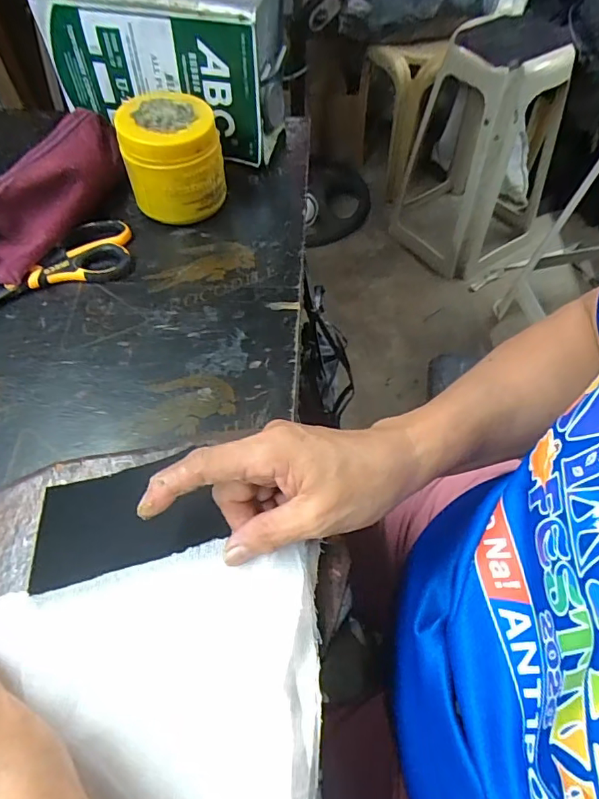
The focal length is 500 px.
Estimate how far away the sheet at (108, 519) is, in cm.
30.5
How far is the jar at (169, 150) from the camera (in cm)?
50.2
